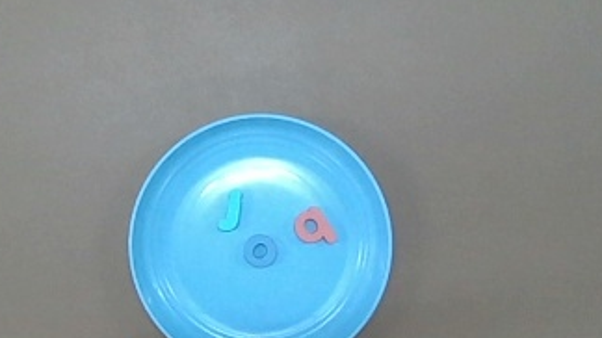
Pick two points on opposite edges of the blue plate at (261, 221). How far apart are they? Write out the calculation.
Physical size ≈ 19.6 cm
Edge pixels: (129, 245), (391, 245)
Apparent size = 391 − 129 = 262 px
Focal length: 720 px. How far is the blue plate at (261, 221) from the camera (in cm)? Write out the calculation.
Distance = focal length × physical size ÷ apparent size = 720 × 19.6 ÷ 262 = 53.9 cm
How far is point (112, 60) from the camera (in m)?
0.554
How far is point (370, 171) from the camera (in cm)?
55.6
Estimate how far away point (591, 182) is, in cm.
55.2
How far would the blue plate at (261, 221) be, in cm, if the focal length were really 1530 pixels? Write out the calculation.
Distance = focal length × physical size ÷ apparent size = 1530 × 19.6 ÷ 262 = 114.5 cm
